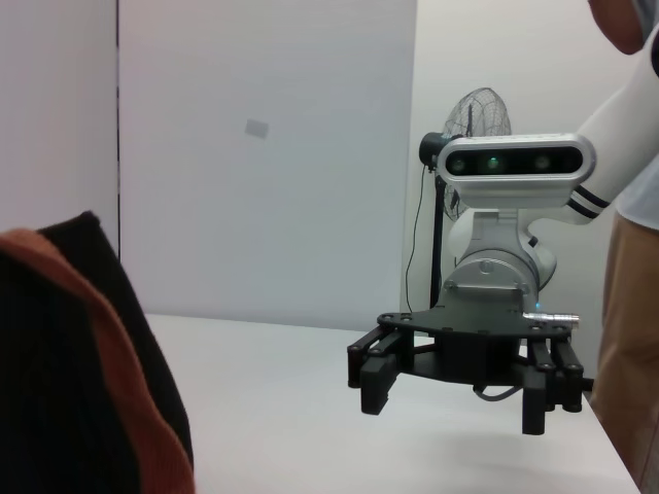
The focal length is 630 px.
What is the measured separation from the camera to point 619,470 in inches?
18.85

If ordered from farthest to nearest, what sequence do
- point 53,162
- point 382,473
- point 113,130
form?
point 113,130
point 53,162
point 382,473

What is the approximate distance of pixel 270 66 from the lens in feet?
2.68

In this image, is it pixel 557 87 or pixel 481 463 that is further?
pixel 557 87

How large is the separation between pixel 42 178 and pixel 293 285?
0.34 meters

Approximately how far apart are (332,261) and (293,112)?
20.4 centimetres

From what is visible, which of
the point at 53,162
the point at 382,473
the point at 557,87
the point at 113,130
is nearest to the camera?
the point at 382,473

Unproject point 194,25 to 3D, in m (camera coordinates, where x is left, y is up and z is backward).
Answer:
(0.167, 0.293, -0.824)

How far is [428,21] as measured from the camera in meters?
2.39

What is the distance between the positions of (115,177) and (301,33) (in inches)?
12.72

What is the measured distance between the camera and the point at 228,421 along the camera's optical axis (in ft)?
1.81

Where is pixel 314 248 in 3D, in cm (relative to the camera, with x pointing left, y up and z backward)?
(1.1, 0.2, -84.7)

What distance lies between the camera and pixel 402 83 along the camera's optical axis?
2.582 ft

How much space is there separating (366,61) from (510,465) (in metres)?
0.51

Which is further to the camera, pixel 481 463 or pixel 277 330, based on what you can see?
pixel 277 330

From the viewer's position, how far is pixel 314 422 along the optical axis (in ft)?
1.81

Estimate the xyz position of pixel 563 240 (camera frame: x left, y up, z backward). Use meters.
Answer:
(-1.023, 0.040, -2.682)

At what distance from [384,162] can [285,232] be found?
0.16 metres

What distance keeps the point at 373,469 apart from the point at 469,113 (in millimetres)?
2136

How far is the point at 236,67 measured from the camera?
82.6 cm

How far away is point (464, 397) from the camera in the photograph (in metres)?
0.61

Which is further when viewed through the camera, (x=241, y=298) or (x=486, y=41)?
(x=486, y=41)

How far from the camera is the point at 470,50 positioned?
2385 mm
